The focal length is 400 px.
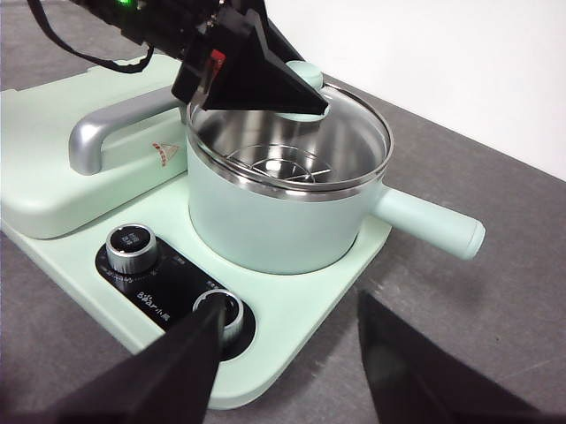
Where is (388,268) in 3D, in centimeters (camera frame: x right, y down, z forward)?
(10.1, 6.0, 40.8)

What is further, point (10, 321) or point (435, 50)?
point (435, 50)

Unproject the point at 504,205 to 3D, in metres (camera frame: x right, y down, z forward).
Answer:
(0.279, -0.007, 0.521)

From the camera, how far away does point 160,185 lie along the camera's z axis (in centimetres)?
35.8

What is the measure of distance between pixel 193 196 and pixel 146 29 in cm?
12.0

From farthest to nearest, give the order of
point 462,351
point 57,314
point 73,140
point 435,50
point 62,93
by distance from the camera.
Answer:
point 435,50 > point 62,93 > point 462,351 > point 57,314 > point 73,140

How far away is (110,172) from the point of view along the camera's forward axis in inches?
12.34

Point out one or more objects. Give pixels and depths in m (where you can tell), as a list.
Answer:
- wire rack (279, 169)
- small steamer (266, 222): 0.271 m

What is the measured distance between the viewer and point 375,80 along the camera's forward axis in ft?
2.245

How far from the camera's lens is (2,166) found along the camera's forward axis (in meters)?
0.301

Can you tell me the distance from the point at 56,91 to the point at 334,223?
308 millimetres

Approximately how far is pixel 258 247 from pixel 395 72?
0.489m

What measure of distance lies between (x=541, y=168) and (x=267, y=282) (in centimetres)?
51.4

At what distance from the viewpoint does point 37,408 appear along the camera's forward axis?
0.265 metres

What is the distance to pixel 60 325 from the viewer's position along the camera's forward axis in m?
0.308

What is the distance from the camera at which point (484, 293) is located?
0.403 m

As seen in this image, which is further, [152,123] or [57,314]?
[152,123]

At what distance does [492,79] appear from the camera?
0.586 m
